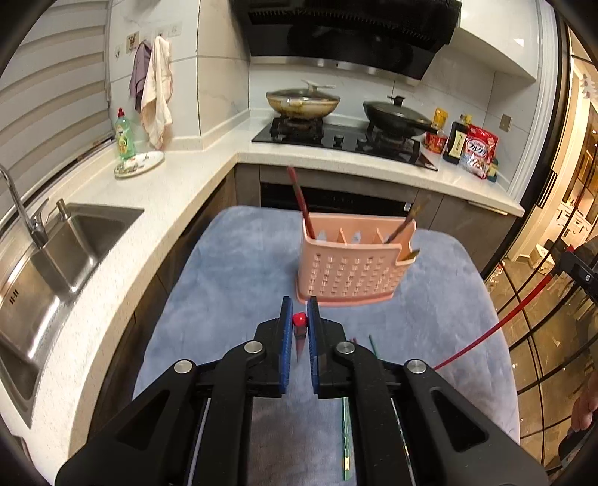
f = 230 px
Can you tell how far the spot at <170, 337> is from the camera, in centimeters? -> 31 centimeters
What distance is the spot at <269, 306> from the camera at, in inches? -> 15 inches
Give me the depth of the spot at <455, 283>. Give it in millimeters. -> 442 millimeters
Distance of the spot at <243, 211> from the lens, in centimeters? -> 57 centimeters
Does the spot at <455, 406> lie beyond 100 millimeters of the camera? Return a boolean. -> false
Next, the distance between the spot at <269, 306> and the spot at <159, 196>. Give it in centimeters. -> 40 centimeters
